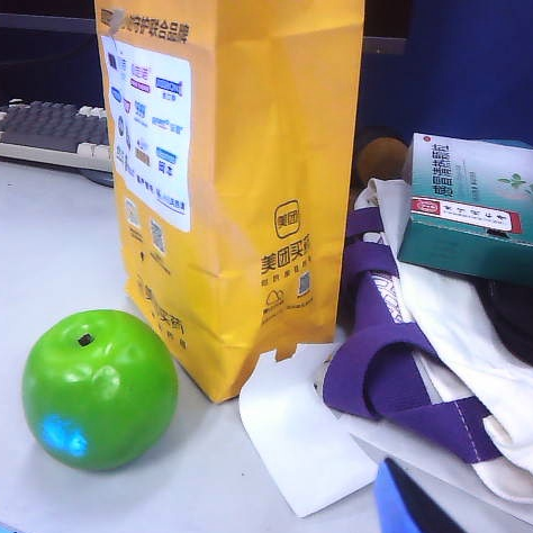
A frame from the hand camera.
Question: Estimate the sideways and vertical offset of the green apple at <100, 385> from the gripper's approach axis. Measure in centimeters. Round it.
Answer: In the gripper frame, pointing the fingers straight at the green apple at <100, 385> calls for a shift of 6 cm left and 10 cm down.

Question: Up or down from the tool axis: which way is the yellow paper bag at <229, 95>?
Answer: To aim directly at the yellow paper bag at <229, 95>, the end effector must shift, in its own frame, up.

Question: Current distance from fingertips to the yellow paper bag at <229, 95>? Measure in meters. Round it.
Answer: The distance separating the yellow paper bag at <229, 95> from the fingertips is 0.18 m.

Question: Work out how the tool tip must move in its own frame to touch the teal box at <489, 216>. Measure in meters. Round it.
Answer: In the end effector's own frame, reaching the teal box at <489, 216> takes a move of 0.18 m right, 0.07 m down and 0.25 m forward.

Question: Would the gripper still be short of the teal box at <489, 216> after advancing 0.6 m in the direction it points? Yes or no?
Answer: no

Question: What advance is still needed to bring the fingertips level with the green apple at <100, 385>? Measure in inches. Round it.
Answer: The approach-axis offset between the TCP and the green apple at <100, 385> is 5 in.

